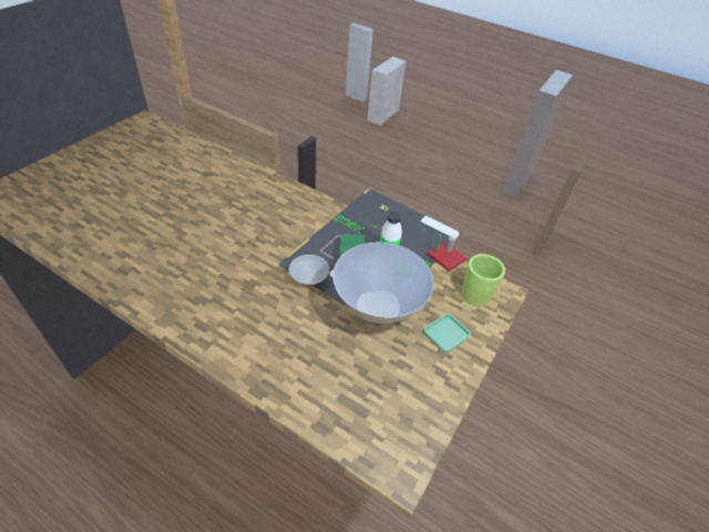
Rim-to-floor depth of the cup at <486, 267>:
9.7 centimeters
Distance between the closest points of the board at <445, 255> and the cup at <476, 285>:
5.6 centimeters
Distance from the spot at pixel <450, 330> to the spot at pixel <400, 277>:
16.4 centimeters
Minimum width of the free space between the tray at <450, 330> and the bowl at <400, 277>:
5.1 centimeters
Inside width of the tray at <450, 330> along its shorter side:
6.8 centimeters
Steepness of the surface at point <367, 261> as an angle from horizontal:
60°
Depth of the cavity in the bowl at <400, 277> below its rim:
9.6 centimeters
